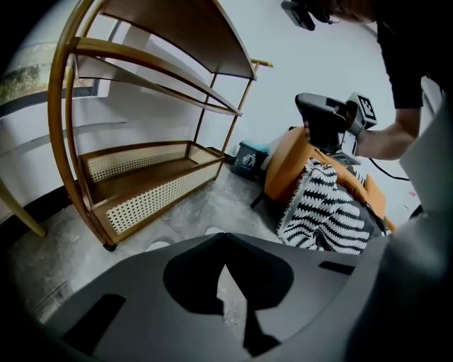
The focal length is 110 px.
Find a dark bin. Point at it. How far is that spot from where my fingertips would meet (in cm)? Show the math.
Where the fingertips would meet: pixel (232, 229), depth ≈ 11.0 cm
Dark bin: pixel (249, 160), depth ≈ 92.7 cm
Forward = object depth - fingertip depth = 92.7 - 11.0 = 81.7 cm
Right of the fingertips ≈ 20.9 cm
Down from the fingertips ≈ -23.7 cm
Distance = √(forward² + right² + down²) = √(81.7² + 20.9² + (-23.7)²) = 87.6 cm
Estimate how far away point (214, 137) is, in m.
1.12
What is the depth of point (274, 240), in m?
0.49
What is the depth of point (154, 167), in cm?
54.6
